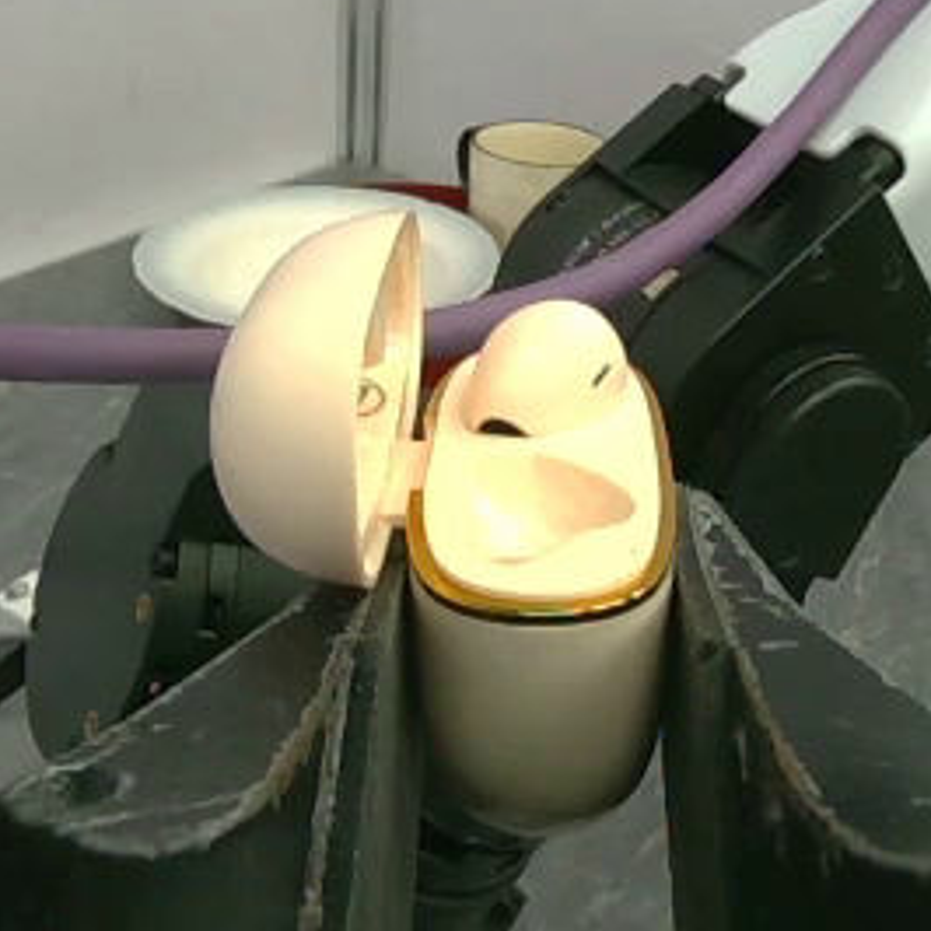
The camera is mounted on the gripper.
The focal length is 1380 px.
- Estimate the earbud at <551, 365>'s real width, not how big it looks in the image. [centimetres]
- 1.5 cm
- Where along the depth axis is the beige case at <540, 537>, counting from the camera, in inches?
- 4.4 in
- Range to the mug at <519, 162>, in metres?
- 0.828 m
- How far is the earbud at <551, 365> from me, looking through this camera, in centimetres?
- 12.6 cm
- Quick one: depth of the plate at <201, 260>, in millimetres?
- 804 mm
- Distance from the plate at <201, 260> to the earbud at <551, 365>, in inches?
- 28.0 in
